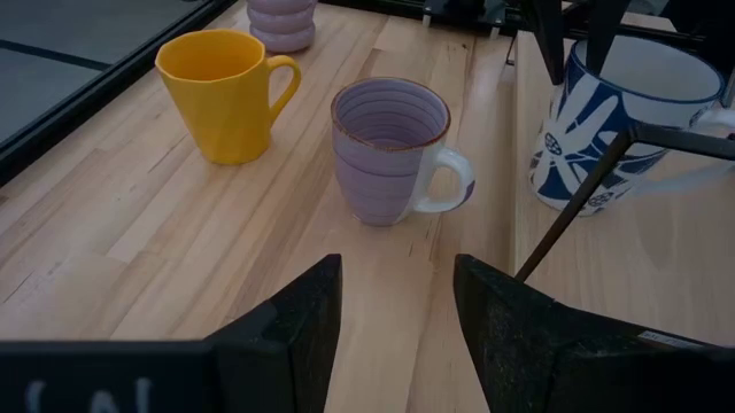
From the camera's view, is it untrue that the orange mug is not to the right of the white handle?
A. no
B. yes
A
In image terms, which way, left or right, should the gripper shift to go from the white handle over to the orange mug?
A. left
B. right
A
